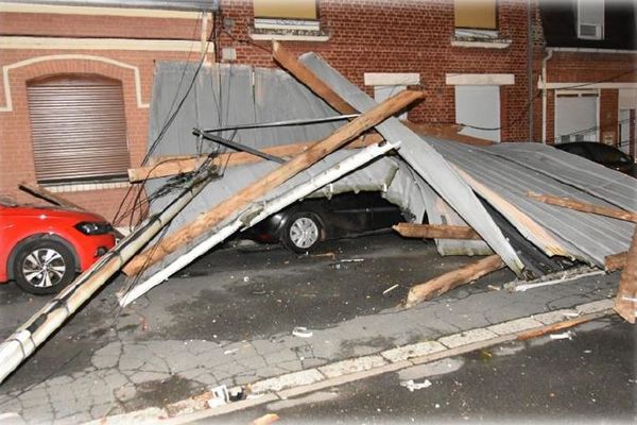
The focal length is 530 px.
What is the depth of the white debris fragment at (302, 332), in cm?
570.1
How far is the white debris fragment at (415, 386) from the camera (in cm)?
453.5
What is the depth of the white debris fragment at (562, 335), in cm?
551.0
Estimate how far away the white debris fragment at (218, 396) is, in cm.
438.3
